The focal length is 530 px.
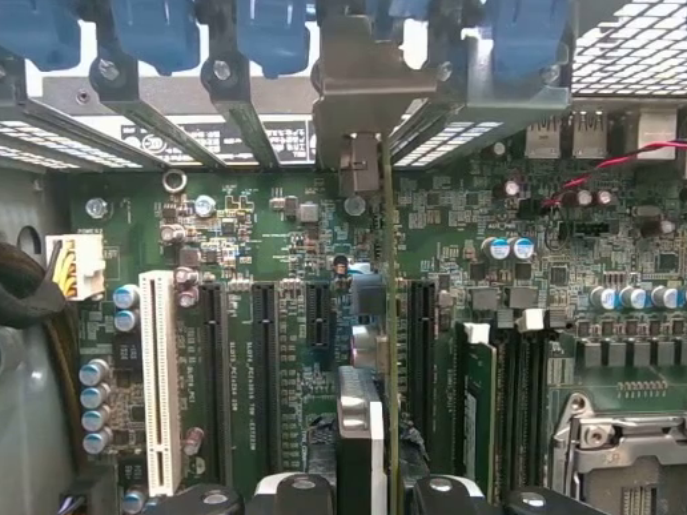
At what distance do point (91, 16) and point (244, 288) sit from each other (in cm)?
12.7

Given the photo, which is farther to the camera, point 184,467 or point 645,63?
point 184,467

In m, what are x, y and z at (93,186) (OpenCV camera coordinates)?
(-0.097, -0.027, 0.202)

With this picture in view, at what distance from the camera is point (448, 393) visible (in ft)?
0.701

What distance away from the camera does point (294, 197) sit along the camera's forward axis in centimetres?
20.6

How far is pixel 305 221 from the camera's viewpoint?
20.8cm

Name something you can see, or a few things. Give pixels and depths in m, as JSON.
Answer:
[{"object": "green motherboard", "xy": [537, 313], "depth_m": 0.197}, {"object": "gpu", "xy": [360, 466], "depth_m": 0.123}]

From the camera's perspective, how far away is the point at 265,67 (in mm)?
91

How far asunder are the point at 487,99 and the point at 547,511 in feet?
0.254

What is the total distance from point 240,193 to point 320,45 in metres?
0.115

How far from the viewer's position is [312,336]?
0.205 meters

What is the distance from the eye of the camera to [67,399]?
0.200 m

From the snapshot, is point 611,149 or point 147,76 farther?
point 611,149

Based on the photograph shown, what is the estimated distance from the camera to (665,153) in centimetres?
18.4

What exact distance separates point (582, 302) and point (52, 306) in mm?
196

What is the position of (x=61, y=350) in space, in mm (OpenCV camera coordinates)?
(-108, 36, 196)

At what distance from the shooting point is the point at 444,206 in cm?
21.1

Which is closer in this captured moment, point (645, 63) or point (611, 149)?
point (645, 63)
